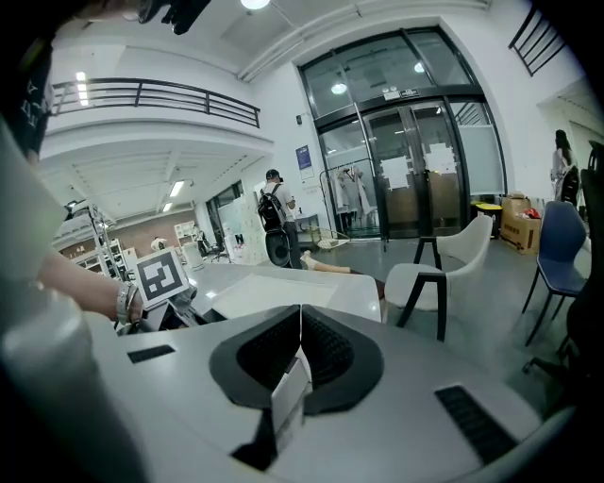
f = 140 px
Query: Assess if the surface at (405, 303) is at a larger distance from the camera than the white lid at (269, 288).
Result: yes
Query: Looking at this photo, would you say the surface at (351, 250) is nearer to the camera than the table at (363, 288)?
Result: no
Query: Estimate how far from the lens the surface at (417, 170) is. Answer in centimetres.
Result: Estimated at 194.3 cm.
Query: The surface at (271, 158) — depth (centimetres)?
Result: It's 305.0 cm away.
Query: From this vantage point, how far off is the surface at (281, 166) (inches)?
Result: It's roughly 117.4 in from the lens.
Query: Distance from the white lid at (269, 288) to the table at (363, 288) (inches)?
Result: roughly 8.2 in
